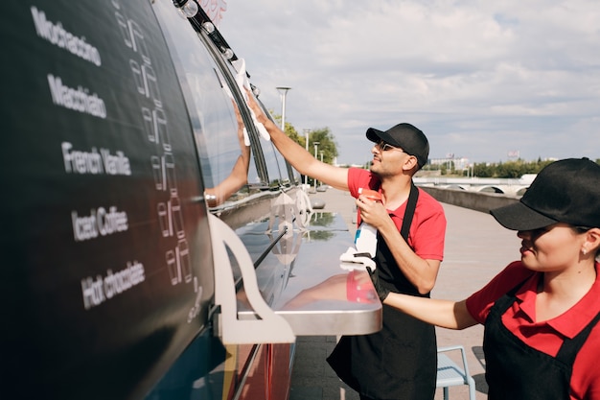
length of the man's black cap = 0.26 m.
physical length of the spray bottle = 0.27 m.
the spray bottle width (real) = 0.07 m.
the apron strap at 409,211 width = 0.04 m.
